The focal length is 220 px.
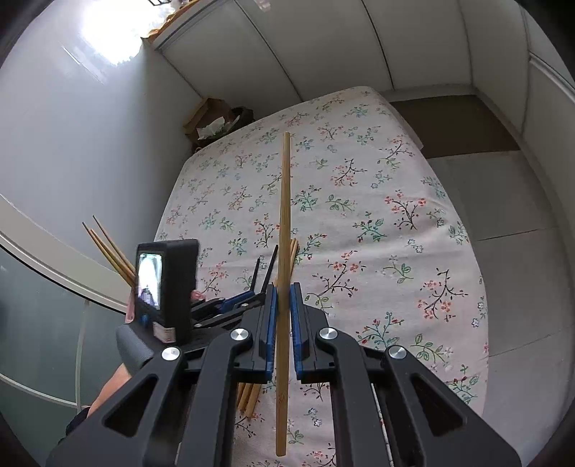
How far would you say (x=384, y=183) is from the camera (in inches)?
10.75

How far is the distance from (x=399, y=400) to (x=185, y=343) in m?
0.147

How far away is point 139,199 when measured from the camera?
580 mm

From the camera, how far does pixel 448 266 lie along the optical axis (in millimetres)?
185

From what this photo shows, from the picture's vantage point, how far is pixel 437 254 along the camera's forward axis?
0.197m

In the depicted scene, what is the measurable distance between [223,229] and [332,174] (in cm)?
20.8

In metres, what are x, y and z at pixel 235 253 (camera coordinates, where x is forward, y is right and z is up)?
(0.343, -0.075, -0.025)

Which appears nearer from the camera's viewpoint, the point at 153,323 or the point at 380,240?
the point at 153,323

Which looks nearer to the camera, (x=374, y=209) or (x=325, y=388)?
(x=325, y=388)

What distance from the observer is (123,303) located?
0.391 m

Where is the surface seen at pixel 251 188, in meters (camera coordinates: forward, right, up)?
(0.400, -0.059, 0.092)

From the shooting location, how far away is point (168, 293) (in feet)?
0.450

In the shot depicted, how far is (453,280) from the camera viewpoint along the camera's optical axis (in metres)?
0.175

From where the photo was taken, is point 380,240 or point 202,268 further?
point 202,268

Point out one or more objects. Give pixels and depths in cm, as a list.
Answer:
- bamboo chopstick (284, 215): 13.6 cm

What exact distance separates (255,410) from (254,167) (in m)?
0.413

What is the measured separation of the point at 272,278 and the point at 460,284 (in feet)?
0.753

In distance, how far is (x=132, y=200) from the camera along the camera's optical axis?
1.833ft
